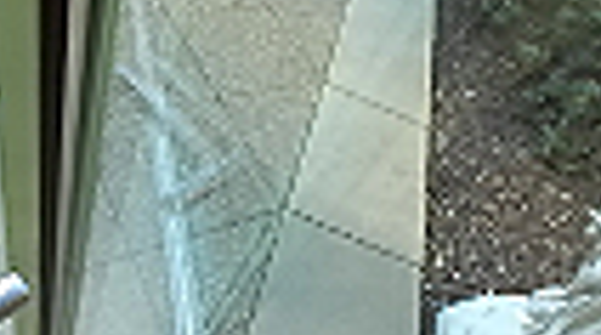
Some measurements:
**Question:** Say the depth of pixel [445, 320]. Answer in feet. Format: JSON
**Answer:** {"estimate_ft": 4.3}

**Question:** I want to know how far pixel [394, 292] is from the camera. Answer in feet. Format: JSON
**Answer:** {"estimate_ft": 4.6}

**Question:** Find the distance between pixel [501, 258] and the camera. Answer in feet. Format: JSON
**Answer:** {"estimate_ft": 5.1}

**Question:** how far apart pixel [445, 320] and pixel [269, 303]
Answer in feet. Format: JSON
**Answer:** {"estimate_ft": 1.4}

**Question:** Would you say pixel [269, 303] lies more than 3 feet from where the camera is? Format: JSON
**Answer:** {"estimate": true}

**Question:** need distance pixel [394, 292] to pixel [337, 178]
Answer in feet. Format: JSON
**Answer:** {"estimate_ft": 1.2}

**Question:** What's the range from the camera to pixel [399, 309]? Answer in feet. Format: JSON
**Answer:** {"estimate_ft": 4.5}

**Question:** In this picture, how far from the camera is pixel [337, 178]? Answer in feet. Format: JSON
**Answer:** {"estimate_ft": 5.1}

